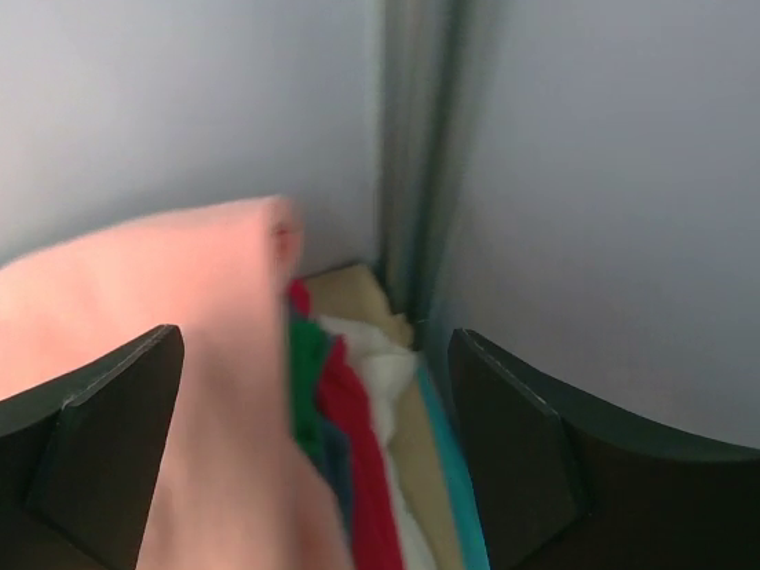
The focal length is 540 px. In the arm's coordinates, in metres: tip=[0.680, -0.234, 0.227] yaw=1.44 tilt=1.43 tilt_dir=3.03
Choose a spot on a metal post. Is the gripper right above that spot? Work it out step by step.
Metal post: pixel (423, 128)
Going straight down, the gripper lands at: (330, 431)
Offset right in the picture ~ 0.041 m
Offset up in the picture ~ 0.097 m
Picture right, in the arm's axes = (cos(yaw), sin(yaw)) = (cos(1.44), sin(1.44)) = (0.130, 0.991)
Picture up, in the arm's axes = (-sin(yaw), cos(yaw)) = (-0.991, 0.130)
Move = offset right * picture right + offset up * picture up = 0.041 * (0.130, 0.991) + 0.097 * (-0.991, 0.130) = (-0.091, 0.053) m
New position = tip + move = (0.680, -0.234) + (-0.091, 0.053) = (0.589, -0.181) m
Distance to move = sqrt((-0.091)**2 + 0.053**2) = 0.105 m
Lined up (within 0.02 m)? 0.105 >= 0.02, so no
